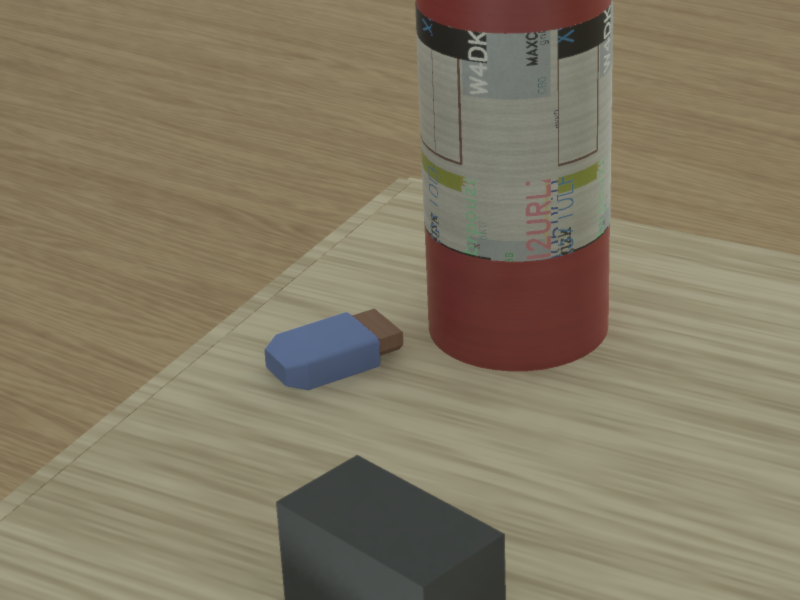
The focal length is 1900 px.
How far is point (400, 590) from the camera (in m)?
0.461
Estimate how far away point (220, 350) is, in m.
0.629
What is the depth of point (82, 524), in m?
0.546
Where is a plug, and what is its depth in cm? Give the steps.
Pixel: (331, 349)
Edges: (269, 370), (397, 327)
Size in pixels = sqrt((397 - 269)**2 + (370 - 327)**2) = 135 px
Physical size ~ 4.4 cm
Distance from the camera = focal length * physical size / size in pixels = 1900 * 4.4 / 135 = 61.9 cm
